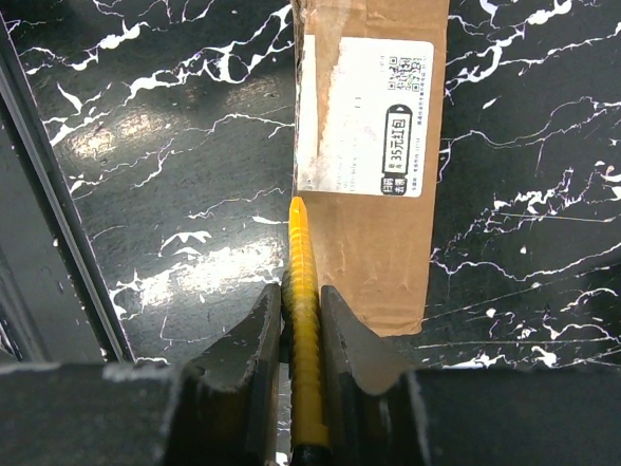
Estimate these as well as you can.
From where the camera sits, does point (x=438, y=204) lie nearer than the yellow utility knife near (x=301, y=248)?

No.

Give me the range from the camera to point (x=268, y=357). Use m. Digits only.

0.082

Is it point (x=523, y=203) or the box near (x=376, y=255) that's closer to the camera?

box near (x=376, y=255)

